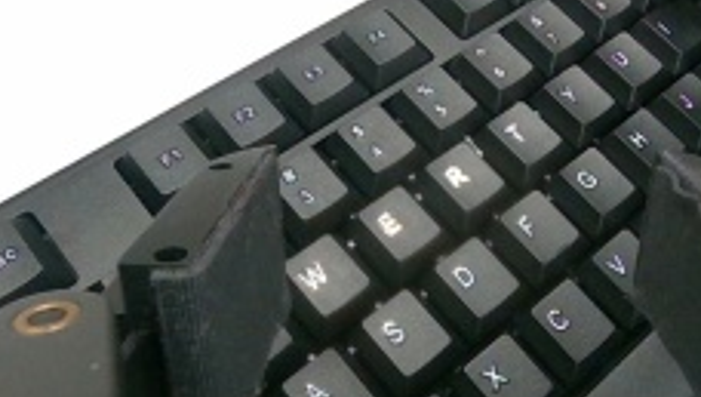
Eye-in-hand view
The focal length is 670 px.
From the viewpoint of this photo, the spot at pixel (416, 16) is 171 millimeters away.
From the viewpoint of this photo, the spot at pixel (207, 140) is 152 millimeters away.
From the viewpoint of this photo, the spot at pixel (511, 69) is 159 millimeters away.
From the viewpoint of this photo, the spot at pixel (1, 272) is 131 millimeters away.
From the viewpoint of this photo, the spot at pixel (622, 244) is 139 millimeters away.
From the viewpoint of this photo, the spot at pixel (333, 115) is 155 millimeters away.
